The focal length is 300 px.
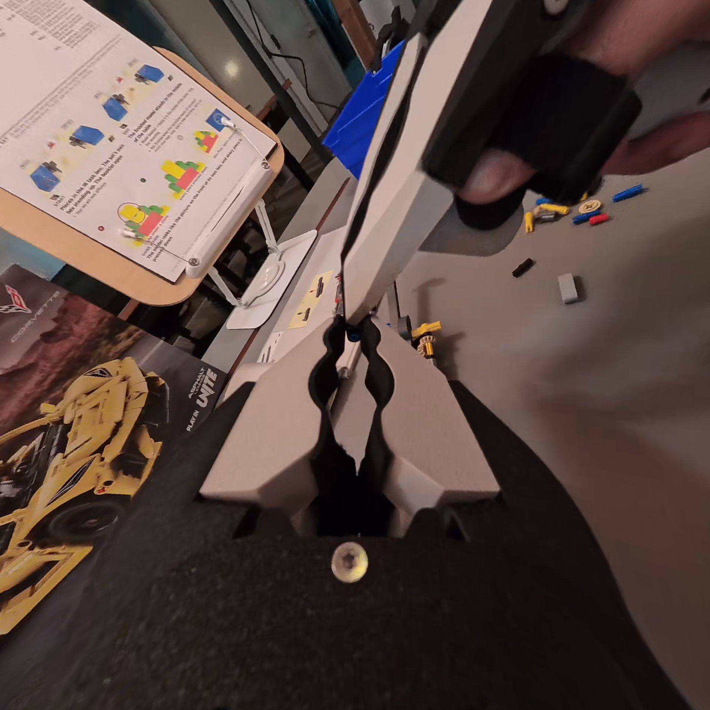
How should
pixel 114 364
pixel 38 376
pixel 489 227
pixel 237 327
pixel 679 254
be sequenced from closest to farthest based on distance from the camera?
pixel 489 227, pixel 679 254, pixel 38 376, pixel 114 364, pixel 237 327

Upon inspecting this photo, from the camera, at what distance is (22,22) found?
0.374 metres

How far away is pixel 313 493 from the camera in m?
0.072

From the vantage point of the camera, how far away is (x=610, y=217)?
0.698 ft

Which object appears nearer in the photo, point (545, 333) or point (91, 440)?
point (545, 333)

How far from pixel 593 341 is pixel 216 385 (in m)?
0.453

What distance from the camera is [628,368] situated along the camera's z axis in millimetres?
161

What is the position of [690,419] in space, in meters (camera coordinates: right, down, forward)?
(0.154, 0.030, 0.137)

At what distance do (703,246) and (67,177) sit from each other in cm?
60.7

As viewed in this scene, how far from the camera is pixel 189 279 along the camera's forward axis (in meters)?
0.410

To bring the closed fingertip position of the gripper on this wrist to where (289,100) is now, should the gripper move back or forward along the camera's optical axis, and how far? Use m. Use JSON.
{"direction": "forward", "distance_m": 0.534}

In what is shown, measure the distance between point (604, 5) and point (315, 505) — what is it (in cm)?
25.1

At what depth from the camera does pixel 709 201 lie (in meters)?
0.178

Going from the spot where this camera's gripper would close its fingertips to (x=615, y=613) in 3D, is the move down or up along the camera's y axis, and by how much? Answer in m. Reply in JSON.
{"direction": "down", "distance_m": 0.056}

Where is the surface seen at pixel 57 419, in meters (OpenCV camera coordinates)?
(-0.314, 0.068, 0.315)

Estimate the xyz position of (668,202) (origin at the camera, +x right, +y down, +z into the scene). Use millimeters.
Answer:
(203, -99, 193)

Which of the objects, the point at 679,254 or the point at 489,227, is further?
the point at 679,254

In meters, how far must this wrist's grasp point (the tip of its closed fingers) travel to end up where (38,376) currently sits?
0.369

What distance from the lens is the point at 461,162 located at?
0.265 feet

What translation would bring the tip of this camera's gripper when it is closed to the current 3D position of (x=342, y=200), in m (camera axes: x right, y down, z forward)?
(-0.024, -0.278, 0.414)

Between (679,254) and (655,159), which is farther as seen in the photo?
(679,254)

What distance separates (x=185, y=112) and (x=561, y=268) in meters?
0.534

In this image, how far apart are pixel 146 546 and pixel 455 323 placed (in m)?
0.238

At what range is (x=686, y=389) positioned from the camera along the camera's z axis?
142 mm

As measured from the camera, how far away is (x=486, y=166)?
0.088 meters

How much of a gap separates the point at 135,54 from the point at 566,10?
0.606 metres

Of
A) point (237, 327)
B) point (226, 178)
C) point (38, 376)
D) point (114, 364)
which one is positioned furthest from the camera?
point (237, 327)
